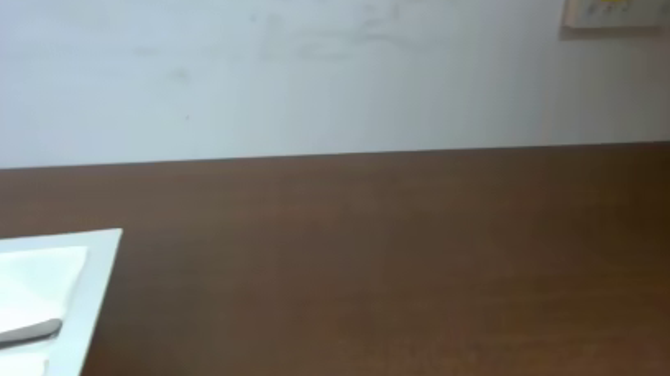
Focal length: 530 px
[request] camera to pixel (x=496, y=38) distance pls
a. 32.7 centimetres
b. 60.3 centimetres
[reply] b.
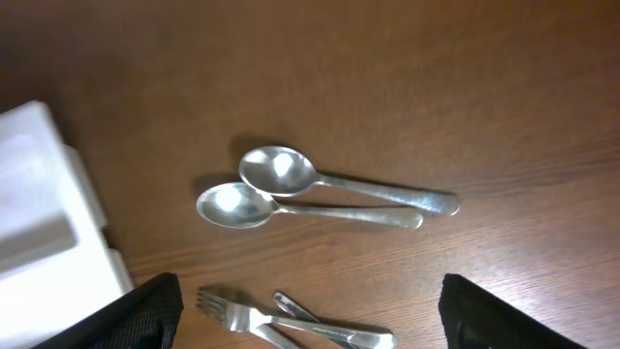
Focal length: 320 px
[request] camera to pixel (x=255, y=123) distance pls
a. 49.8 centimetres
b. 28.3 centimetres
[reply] b.
